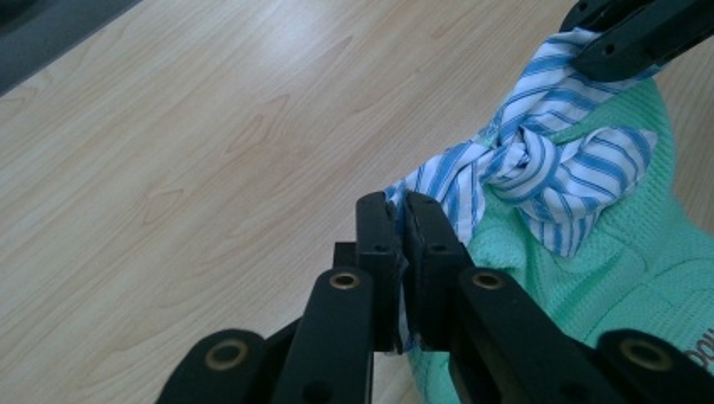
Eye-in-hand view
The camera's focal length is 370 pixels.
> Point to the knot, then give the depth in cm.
(526, 159), 12.6 cm
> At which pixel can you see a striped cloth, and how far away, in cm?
(436, 191), 9.8 cm
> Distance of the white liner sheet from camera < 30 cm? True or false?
I can't spot any white liner sheet.
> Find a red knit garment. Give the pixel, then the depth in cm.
There isn't a red knit garment in this view.
